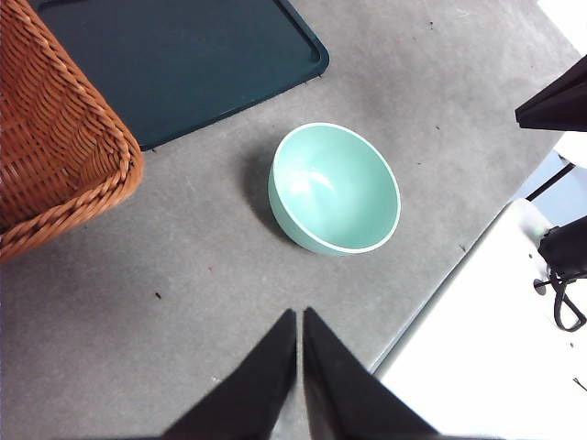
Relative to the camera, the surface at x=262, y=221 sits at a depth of 14in.
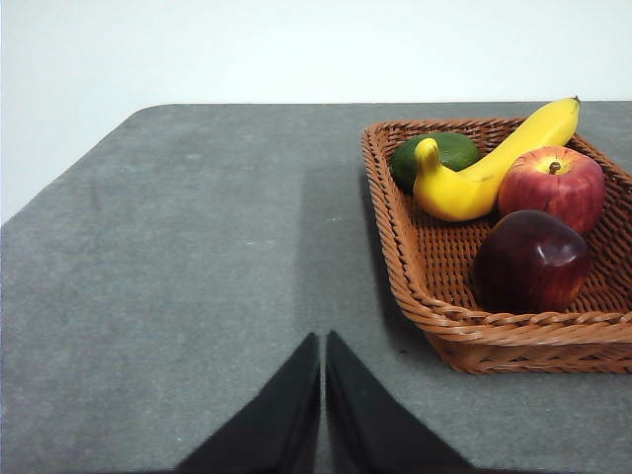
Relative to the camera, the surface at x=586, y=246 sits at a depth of 10in.
